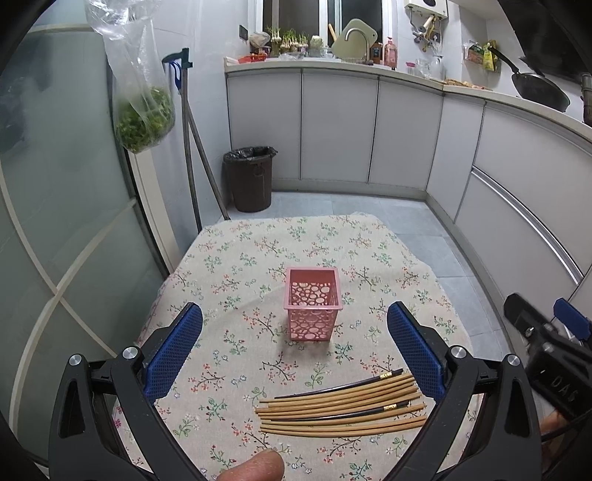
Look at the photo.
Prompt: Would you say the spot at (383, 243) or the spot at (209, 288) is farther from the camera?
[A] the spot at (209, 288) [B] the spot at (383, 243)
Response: B

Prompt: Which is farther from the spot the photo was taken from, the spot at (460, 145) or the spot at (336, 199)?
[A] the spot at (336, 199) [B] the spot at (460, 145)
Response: A

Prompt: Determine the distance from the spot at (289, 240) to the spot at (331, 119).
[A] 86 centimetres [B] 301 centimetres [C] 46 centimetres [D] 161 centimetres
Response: A

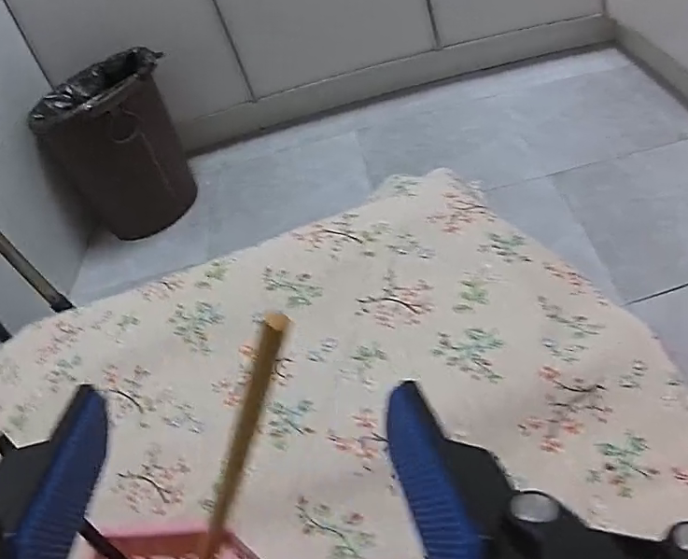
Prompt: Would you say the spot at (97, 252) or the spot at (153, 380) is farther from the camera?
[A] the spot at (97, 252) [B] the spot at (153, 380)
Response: A

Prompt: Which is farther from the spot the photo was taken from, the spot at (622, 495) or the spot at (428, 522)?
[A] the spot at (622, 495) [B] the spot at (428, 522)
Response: A

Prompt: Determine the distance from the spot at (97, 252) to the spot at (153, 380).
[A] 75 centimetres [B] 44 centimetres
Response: A

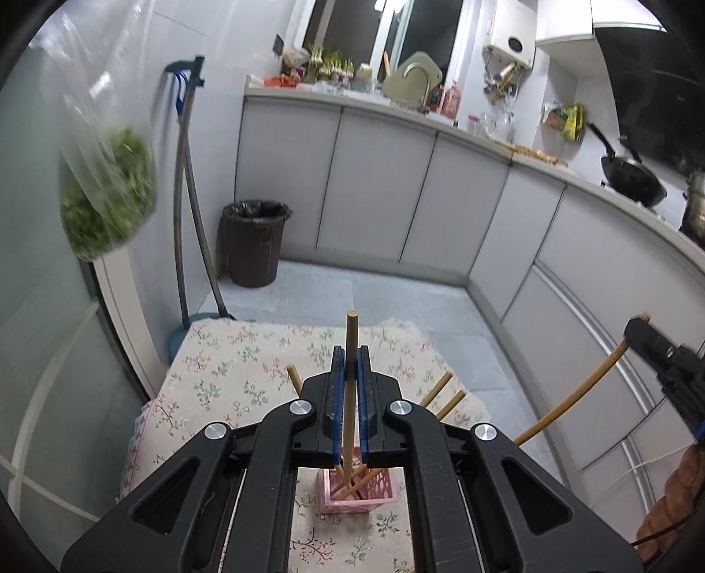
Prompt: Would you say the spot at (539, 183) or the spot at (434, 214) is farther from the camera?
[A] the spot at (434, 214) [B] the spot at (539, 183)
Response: A

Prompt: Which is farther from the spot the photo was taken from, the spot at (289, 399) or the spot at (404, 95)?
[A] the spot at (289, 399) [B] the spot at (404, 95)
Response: B

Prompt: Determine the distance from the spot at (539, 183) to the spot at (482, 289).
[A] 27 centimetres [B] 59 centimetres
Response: B

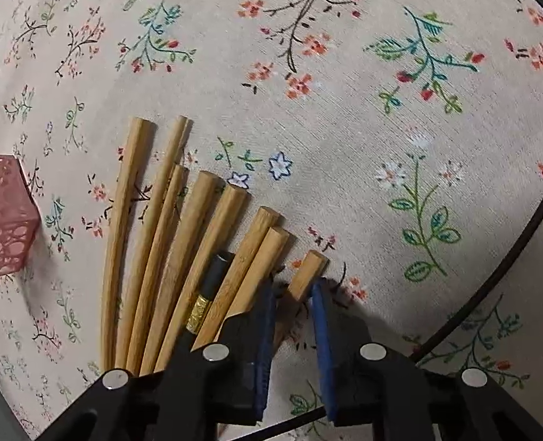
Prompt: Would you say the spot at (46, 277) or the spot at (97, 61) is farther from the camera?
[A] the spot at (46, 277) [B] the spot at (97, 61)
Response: A

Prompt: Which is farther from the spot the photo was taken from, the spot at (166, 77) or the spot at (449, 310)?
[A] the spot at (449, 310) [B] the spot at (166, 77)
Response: B

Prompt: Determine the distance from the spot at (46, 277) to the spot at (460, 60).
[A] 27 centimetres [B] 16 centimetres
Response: A

